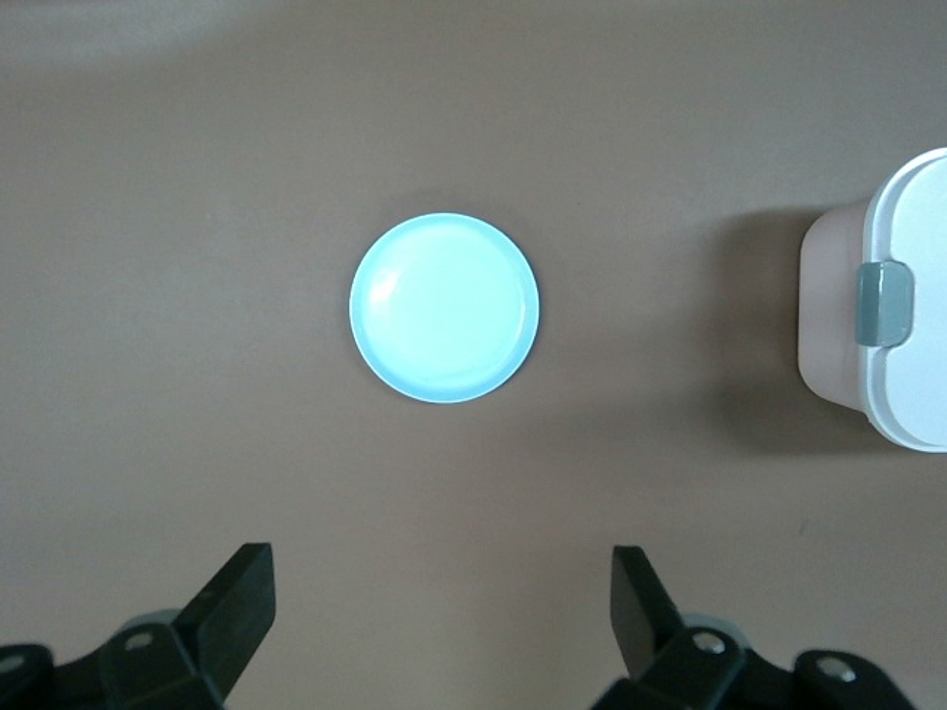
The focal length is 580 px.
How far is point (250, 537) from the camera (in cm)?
59.7
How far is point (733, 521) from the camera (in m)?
0.61
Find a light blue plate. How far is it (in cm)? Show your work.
Location: (446, 296)
Edges: (443, 213), (443, 403)
Size in the image = 403 - 213 = 190 px
Real size ~ 18.6 cm
Distance from the camera = focal length * real size / size in the image = 580 * 18.6 / 190 = 56.8 cm
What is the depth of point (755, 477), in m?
0.61
